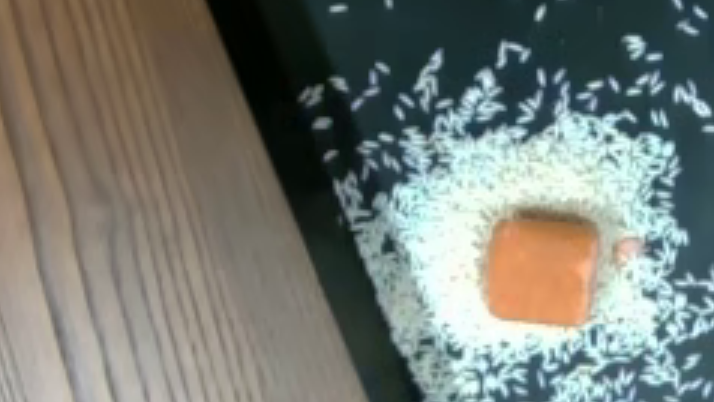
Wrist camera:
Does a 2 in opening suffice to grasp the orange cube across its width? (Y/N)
Y

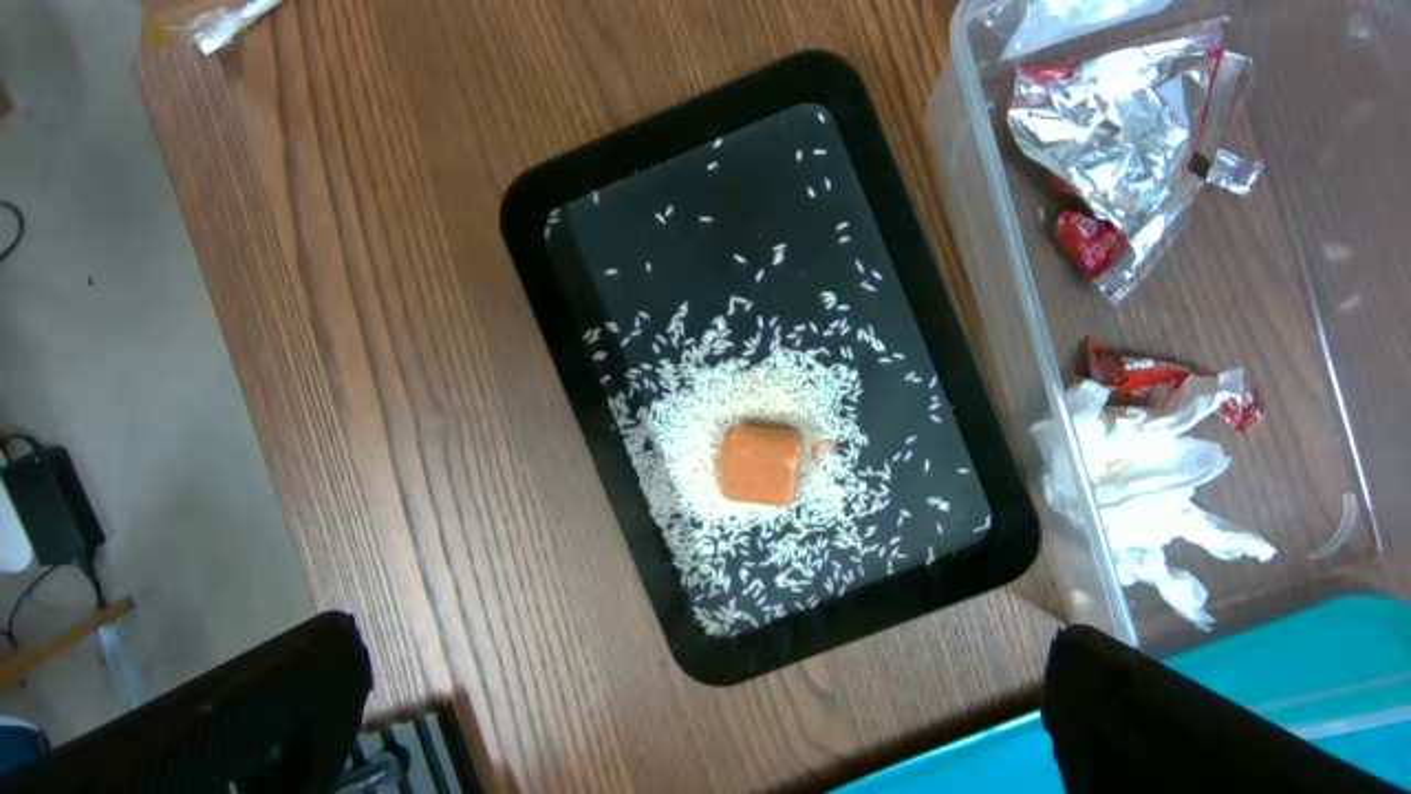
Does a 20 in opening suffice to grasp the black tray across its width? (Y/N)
Y

